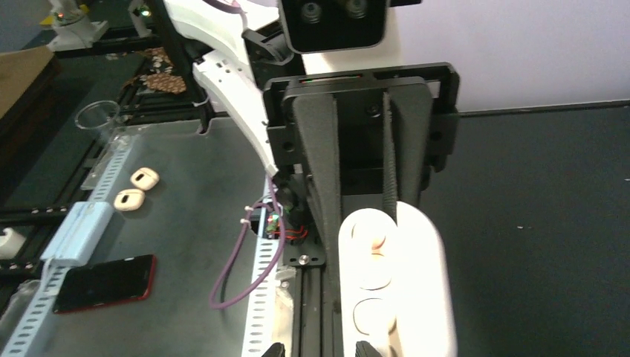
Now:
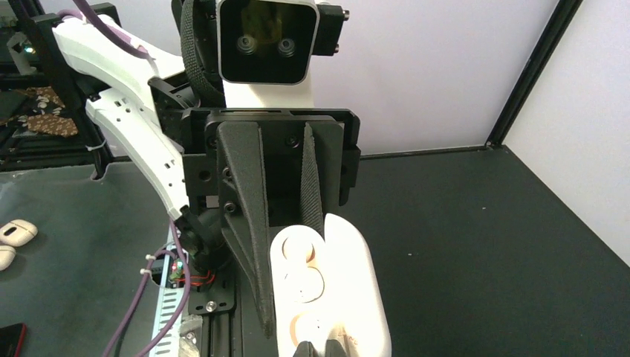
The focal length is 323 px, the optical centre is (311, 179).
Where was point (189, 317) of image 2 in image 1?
[284, 268]
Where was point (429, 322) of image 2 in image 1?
[537, 305]
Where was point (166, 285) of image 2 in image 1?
[263, 236]
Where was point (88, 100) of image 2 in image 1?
[195, 64]
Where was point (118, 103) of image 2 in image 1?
[219, 65]
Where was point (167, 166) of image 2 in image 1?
[263, 123]
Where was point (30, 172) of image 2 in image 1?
[151, 125]
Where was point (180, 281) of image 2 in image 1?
[276, 233]
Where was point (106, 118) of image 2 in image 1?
[210, 80]
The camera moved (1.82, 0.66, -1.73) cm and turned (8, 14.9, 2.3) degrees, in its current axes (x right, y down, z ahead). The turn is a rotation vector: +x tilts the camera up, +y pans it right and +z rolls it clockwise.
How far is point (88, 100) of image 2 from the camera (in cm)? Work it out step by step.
In image 1: (195, 64)
Lens distortion: small
With the camera's turn undone = (195, 64) rotated by (-8, -14.9, -2.3) degrees = (91, 107)
Disparity in y = 107 - 100 = 7 px, too small to triangulate
Depth ≈ 41.1 cm
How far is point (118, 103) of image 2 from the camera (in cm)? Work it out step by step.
In image 1: (219, 65)
Lens distortion: small
With the camera's turn undone = (219, 65) rotated by (-8, -14.9, -2.3) degrees = (120, 109)
Disparity in y = 109 - 103 = 6 px, too small to triangulate
Depth ≈ 42.5 cm
